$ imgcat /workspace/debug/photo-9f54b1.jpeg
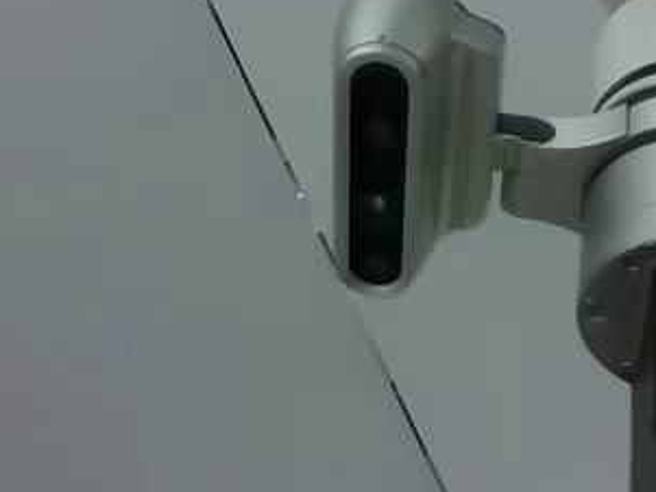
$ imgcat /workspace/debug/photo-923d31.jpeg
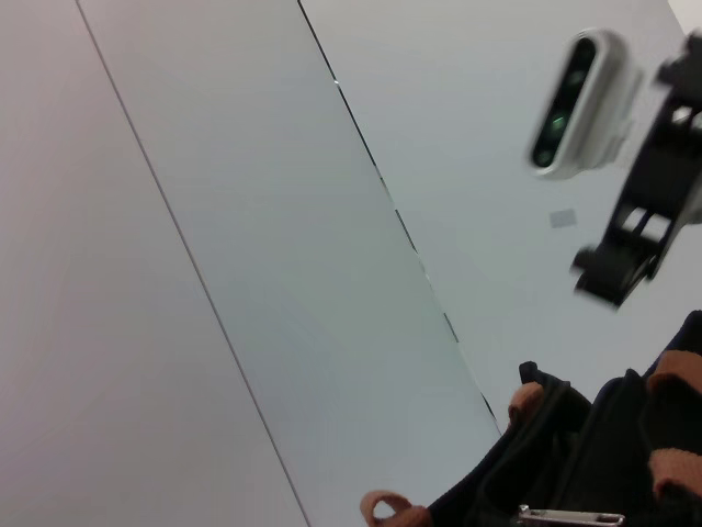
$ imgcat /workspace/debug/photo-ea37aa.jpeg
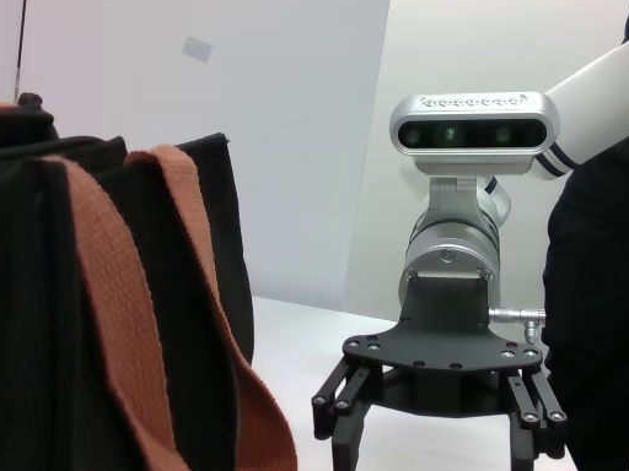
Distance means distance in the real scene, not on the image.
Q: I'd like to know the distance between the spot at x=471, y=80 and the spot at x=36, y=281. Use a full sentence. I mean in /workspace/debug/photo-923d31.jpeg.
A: A string stretched from the spot at x=471, y=80 to the spot at x=36, y=281 would measure 0.651 meters.
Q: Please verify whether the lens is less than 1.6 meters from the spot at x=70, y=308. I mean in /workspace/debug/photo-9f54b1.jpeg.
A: yes
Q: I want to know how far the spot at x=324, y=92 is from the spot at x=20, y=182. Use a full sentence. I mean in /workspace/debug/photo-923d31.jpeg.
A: The real-world distance between the spot at x=324, y=92 and the spot at x=20, y=182 is approximately 0.542 meters.
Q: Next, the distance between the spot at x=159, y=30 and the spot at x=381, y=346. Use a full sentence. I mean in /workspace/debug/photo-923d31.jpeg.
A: The spot at x=159, y=30 and the spot at x=381, y=346 are 0.441 meters apart.
